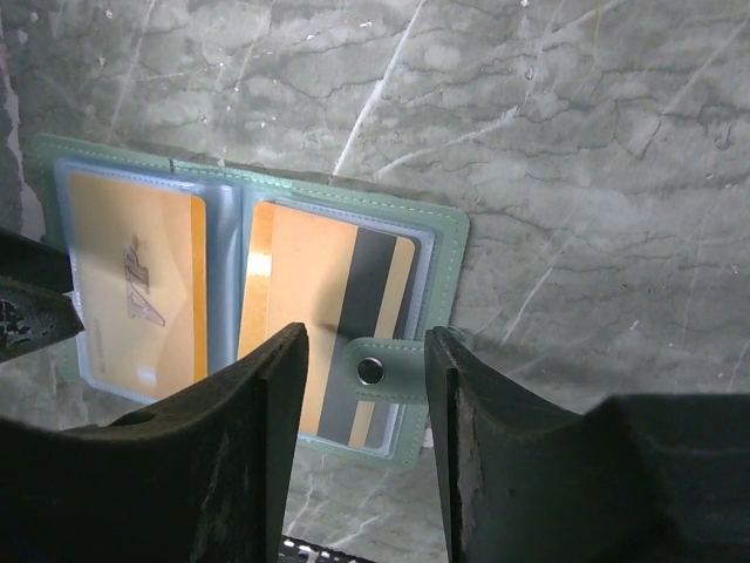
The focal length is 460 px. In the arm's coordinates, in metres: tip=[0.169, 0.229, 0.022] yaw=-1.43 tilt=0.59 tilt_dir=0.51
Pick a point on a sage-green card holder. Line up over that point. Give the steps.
Sage-green card holder: at (355, 264)
Spot straight below the gripper: (383, 314)
Offset right in the image ≈ -0.010 m
Offset up in the image ≈ 0.018 m
Image right, in the arm's axes = (cos(yaw), sin(yaw)) = (cos(-1.43), sin(-1.43)) = (0.140, -0.990)
Image up, in the arm's axes = (-sin(yaw), cos(yaw)) = (0.990, 0.140)
Move = offset right × image right + offset up × image up = -0.010 × (0.140, -0.990) + 0.018 × (0.990, 0.140) = (0.016, 0.012) m
Goal = tip + move = (0.169, 0.229) + (0.016, 0.012) = (0.185, 0.241) m
Distance to move = √(0.016² + 0.012²) = 0.02000 m
Lined up before the move (within 0.02 m)? 0.02000 ≥ 0.02, so no
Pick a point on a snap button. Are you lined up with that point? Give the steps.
Snap button: at (370, 370)
Spot straight below the gripper: (383, 314)
Offset right in the image ≈ -0.004 m
Offset up in the image ≈ -0.021 m
Image right, in the arm's axes = (cos(yaw), sin(yaw)) = (cos(-1.43), sin(-1.43)) = (0.140, -0.990)
Image up, in the arm's axes = (-sin(yaw), cos(yaw)) = (0.990, 0.140)
Move = offset right × image right + offset up × image up = -0.004 × (0.140, -0.990) + (-0.021) × (0.990, 0.140) = (-0.021, 0.001) m
Goal = tip + move = (0.169, 0.229) + (-0.021, 0.001) = (0.148, 0.230) m
Distance to move = √((-0.021)² + 0.001²) = 0.021 m
Lined up (within 0.02 m)? 0.021 ≥ 0.02, so no
